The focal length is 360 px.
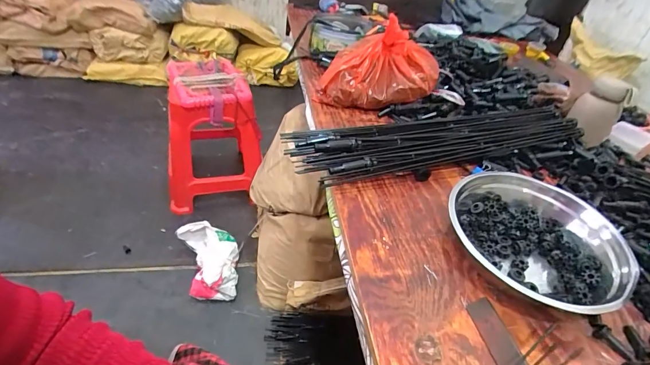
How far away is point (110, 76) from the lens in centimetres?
218.5

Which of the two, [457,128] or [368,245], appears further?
[457,128]

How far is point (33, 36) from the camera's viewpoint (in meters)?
2.04

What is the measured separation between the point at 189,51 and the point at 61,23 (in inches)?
27.10

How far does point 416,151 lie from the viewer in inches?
24.14

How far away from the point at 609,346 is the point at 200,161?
5.457 feet

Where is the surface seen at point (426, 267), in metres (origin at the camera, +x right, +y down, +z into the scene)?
(0.132, 0.110, 0.463)

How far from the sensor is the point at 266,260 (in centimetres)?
118.9

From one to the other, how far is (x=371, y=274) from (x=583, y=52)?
2.05 meters

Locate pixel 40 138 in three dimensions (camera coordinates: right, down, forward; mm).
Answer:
(-1417, -222, 1783)

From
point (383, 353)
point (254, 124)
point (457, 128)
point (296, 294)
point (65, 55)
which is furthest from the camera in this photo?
point (65, 55)

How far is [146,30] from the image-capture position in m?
2.01

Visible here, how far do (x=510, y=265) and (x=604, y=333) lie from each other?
11.6 cm

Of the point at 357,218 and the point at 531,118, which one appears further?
the point at 531,118

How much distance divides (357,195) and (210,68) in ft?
3.71

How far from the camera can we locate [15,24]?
78.90 inches

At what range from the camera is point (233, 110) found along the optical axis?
133.1 cm

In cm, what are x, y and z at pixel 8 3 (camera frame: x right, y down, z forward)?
(-172.6, -97.9, 194.7)

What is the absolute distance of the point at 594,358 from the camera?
39.5cm

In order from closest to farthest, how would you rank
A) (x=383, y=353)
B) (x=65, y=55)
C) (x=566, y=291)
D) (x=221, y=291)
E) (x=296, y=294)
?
(x=383, y=353)
(x=566, y=291)
(x=296, y=294)
(x=221, y=291)
(x=65, y=55)

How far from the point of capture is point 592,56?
70.95 inches

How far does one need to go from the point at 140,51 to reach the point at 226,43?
498mm

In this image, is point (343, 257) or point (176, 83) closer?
point (343, 257)
